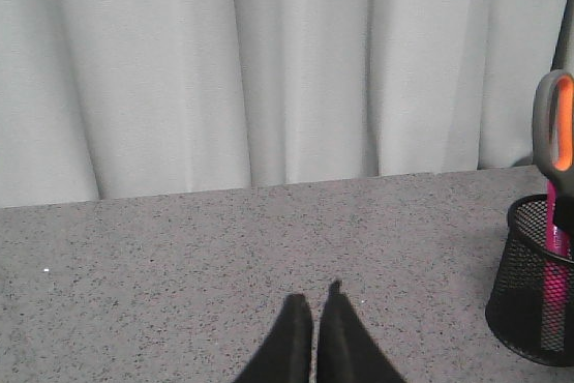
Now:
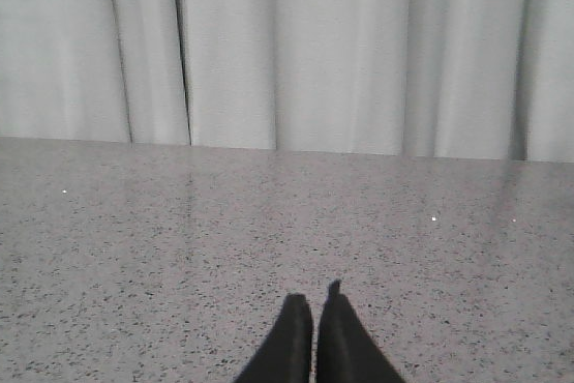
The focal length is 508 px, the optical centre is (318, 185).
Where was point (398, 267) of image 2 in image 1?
out of view
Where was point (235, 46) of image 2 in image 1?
[14, 88]
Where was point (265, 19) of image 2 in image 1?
[49, 49]
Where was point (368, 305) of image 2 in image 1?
out of view
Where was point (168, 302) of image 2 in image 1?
out of view
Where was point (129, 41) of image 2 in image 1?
out of view
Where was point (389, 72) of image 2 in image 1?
[222, 103]
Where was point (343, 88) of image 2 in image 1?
[171, 118]
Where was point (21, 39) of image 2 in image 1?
out of view
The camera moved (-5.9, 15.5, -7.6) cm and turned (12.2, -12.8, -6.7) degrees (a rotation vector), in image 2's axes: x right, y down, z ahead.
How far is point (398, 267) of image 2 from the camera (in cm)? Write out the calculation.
In image 1: out of view, so can't triangulate
Depth ≈ 35.6 cm
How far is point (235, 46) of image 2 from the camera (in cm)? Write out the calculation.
In image 1: (14, 88)
Lens distortion: small
With the camera's turn undone = (14, 88) rotated by (-12.2, 12.8, 6.7) degrees = (162, 177)
Disparity in y = 177 − 46 = 131 px
Pixels from centre = 177 − 185 = -8 px
Depth = (focal length × move down − pixels from centre × move ahead) / disparity = (508 × 15.5 − (-8) × (-7.6)) / 131 = (7874 − 60.8) / 131 = 7813.2 / 131 = 59.6 cm
